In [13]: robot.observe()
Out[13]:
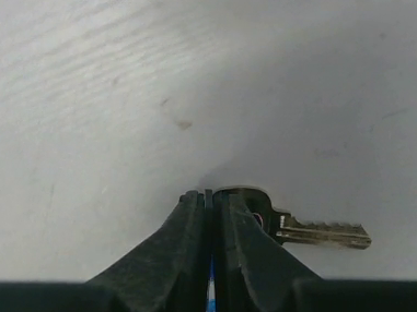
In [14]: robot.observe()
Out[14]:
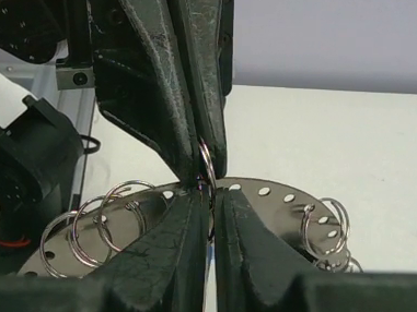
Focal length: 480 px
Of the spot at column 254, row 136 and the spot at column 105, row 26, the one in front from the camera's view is the spot at column 105, row 26.
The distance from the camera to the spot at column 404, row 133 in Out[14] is 0.720 m.
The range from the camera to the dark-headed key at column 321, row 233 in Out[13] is 0.154 m.
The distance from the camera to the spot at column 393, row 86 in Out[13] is 0.140 m.
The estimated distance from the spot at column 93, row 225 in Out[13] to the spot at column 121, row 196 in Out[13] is 0.014 m.
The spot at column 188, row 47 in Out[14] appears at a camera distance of 0.149 m.
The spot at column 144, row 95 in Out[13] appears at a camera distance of 0.144 m.
